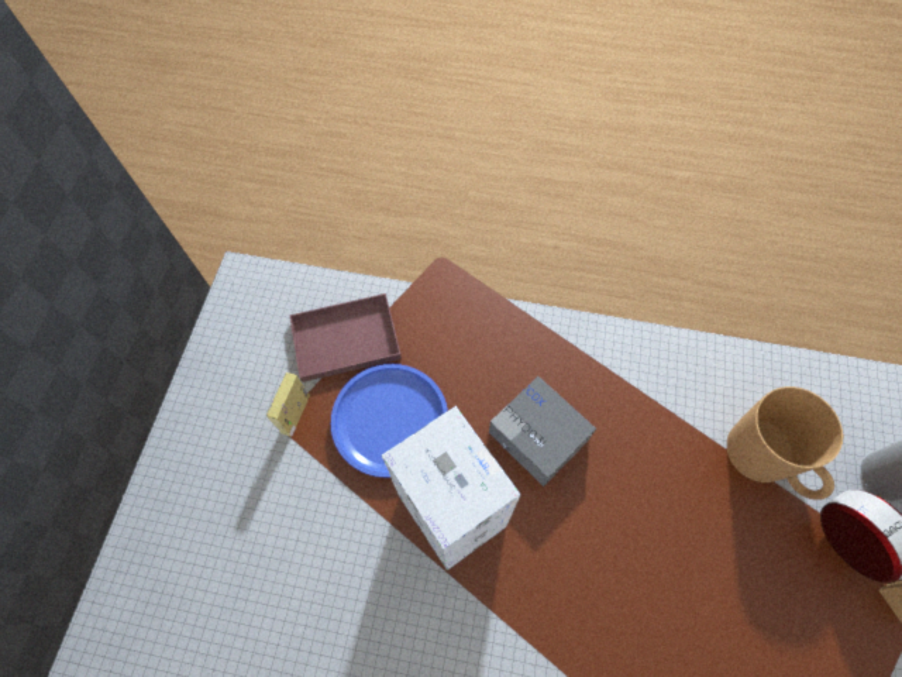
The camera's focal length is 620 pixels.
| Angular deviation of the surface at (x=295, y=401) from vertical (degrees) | 0 |
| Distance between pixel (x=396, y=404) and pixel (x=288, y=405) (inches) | 5 |
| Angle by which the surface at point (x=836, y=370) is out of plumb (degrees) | 90 |
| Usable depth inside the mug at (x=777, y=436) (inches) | 3 |
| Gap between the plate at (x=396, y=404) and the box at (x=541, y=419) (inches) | 2 |
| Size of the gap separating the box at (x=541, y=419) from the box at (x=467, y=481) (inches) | 2 |
